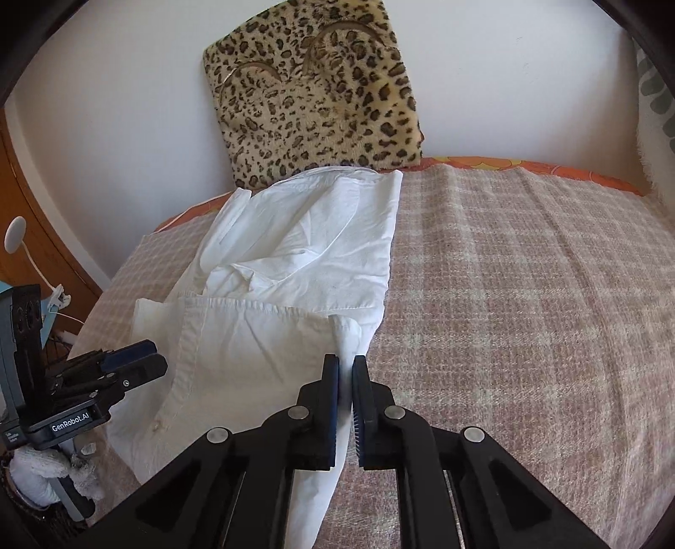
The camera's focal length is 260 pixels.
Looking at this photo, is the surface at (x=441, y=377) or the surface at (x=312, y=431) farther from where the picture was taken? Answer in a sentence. The more distant is the surface at (x=441, y=377).
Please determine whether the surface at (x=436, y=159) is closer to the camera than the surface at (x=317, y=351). no
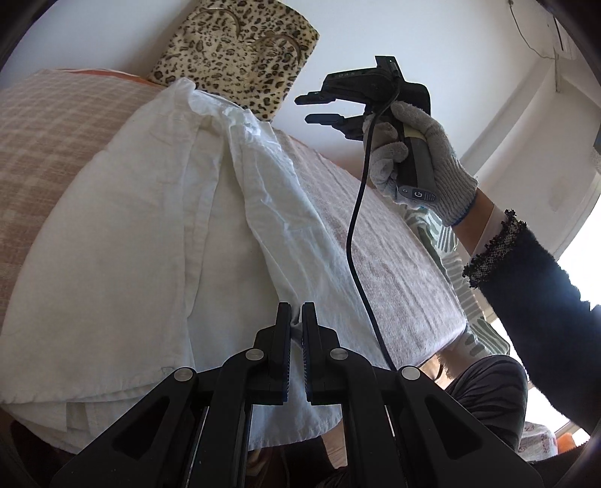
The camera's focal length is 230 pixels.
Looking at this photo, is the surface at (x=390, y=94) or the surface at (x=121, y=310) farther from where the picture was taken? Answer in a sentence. The more distant is the surface at (x=390, y=94).
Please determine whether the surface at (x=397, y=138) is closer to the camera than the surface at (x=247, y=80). yes
